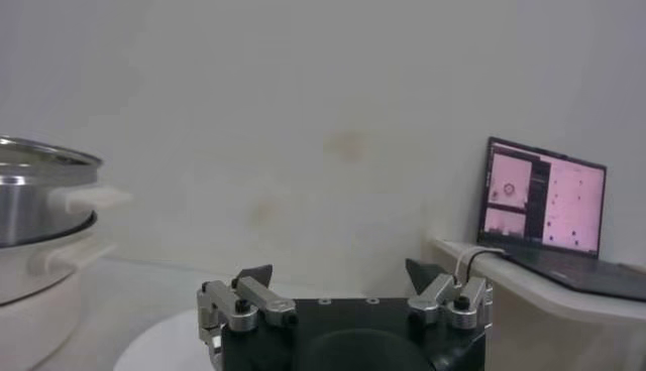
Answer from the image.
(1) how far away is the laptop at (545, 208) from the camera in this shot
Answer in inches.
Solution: 31.6
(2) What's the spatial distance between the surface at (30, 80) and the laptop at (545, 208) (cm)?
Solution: 113.0
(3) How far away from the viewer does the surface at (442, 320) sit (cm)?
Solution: 15.5
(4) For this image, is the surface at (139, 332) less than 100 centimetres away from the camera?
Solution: Yes
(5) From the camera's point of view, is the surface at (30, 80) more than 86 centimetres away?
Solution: No
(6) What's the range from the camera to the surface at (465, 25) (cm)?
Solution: 76.3
